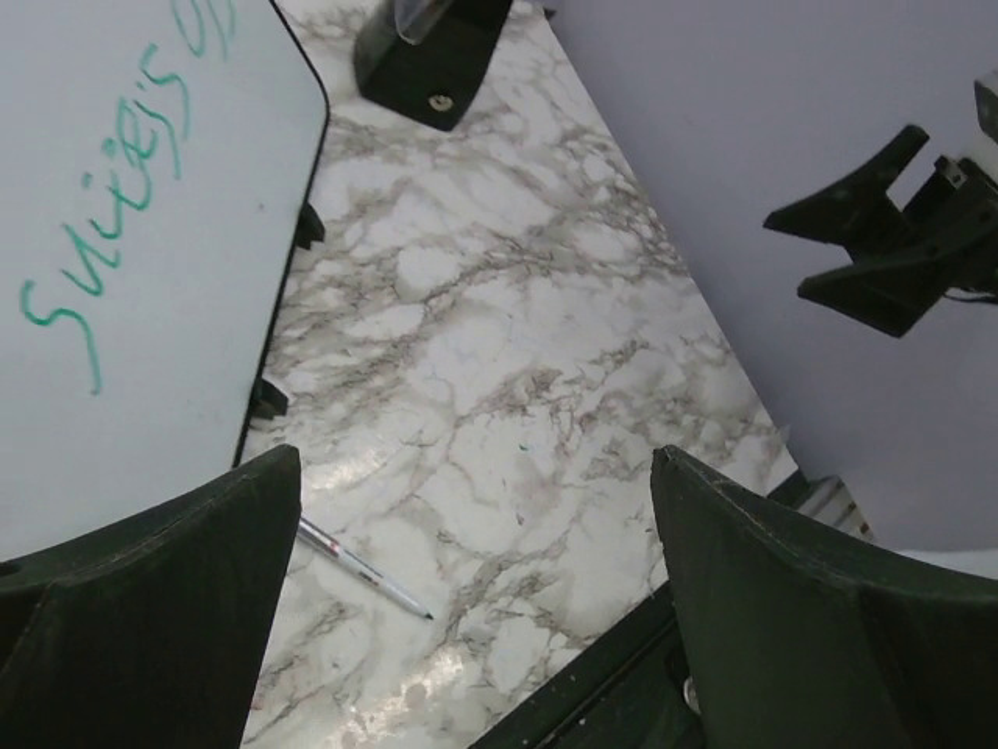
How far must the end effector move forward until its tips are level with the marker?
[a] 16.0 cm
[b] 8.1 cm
[b] 8.1 cm

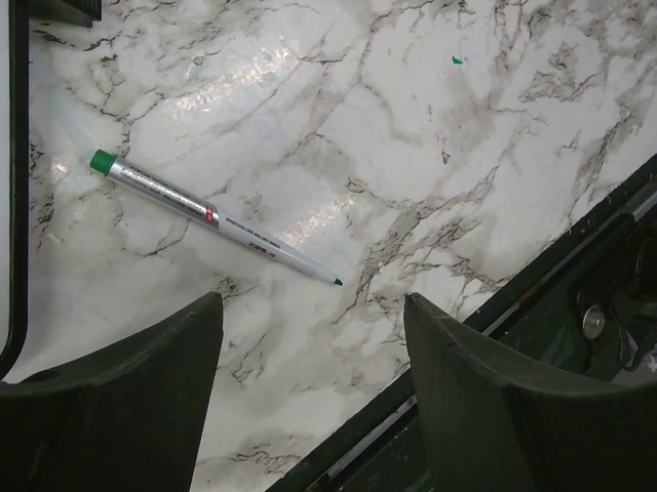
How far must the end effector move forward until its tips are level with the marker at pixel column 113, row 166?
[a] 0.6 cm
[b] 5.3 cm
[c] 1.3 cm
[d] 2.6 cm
[b] 5.3 cm

